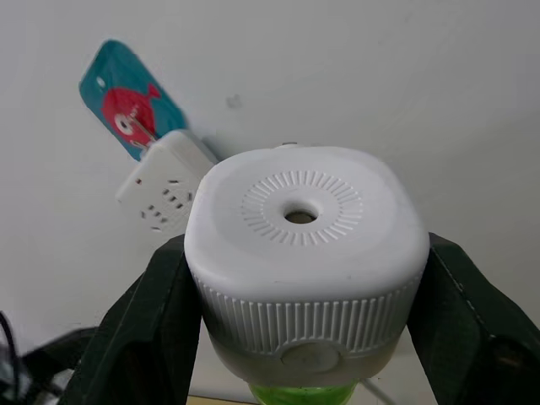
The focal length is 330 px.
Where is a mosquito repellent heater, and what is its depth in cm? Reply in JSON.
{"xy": [308, 245], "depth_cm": 7.1}
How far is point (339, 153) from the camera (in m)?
0.10
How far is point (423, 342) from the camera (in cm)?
7.9
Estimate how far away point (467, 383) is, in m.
0.06
